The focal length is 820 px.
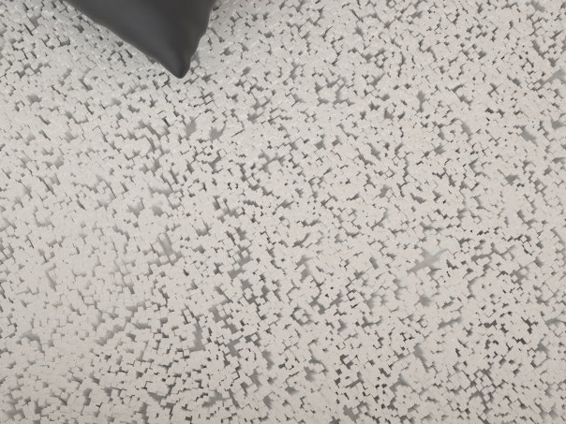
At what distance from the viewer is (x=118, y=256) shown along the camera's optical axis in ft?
4.53

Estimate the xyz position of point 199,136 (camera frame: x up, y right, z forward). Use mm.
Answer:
(129, -142, 1401)

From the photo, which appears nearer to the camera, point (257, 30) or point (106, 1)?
point (106, 1)

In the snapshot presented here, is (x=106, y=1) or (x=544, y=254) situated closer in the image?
(x=106, y=1)

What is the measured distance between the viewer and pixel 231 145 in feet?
4.59

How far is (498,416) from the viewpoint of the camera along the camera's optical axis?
4.51 ft

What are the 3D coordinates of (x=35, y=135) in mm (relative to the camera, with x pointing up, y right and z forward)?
(130, -414, 1395)

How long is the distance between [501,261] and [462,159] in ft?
0.61

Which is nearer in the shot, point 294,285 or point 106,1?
point 106,1

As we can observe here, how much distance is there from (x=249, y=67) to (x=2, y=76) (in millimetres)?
417

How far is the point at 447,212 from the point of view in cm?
140

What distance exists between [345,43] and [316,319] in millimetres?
477

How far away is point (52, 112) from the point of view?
1394 millimetres

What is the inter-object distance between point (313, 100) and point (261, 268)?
0.30m

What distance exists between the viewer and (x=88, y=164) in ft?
4.58

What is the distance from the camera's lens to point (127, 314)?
137cm

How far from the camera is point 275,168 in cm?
140

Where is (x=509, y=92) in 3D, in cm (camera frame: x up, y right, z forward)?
(21, 40, 142)

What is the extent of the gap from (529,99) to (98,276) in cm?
80

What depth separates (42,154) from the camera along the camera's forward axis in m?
1.39

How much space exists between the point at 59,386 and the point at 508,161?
0.83 metres
